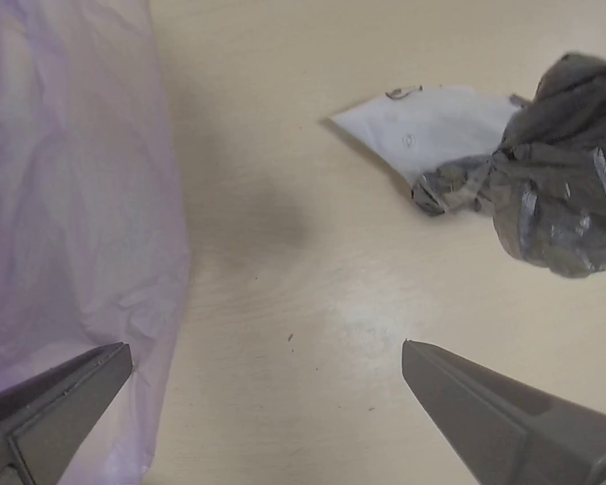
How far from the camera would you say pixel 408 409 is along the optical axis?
0.215 meters

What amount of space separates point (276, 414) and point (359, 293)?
0.113m

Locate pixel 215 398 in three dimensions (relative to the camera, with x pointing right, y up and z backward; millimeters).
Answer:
(-66, -126, -216)

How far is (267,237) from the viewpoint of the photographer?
8.57 inches

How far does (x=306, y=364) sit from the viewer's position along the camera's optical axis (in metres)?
0.216

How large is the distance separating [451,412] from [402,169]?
0.152 m

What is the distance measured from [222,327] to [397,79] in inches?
9.51

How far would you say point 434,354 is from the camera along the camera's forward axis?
3.49 inches

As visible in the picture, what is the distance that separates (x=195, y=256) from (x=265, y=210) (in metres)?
0.065

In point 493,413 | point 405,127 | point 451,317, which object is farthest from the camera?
point 451,317

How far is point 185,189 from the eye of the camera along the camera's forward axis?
219 millimetres

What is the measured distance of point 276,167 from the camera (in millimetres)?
218

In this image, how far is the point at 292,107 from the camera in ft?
0.717

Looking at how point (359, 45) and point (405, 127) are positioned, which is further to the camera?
point (359, 45)

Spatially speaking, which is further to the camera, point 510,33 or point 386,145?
point 510,33

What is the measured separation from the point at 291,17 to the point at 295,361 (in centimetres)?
28.8

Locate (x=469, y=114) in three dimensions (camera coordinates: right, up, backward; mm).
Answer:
(101, 72, -154)

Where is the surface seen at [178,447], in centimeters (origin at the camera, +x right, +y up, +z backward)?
(-9.9, -17.8, -21.4)

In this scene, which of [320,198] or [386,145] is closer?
[386,145]

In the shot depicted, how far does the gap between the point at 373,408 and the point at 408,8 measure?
34.2cm

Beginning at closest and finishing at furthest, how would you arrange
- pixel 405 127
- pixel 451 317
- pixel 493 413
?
pixel 493 413 < pixel 405 127 < pixel 451 317

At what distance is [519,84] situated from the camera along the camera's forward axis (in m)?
0.219

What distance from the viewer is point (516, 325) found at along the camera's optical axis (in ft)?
0.710
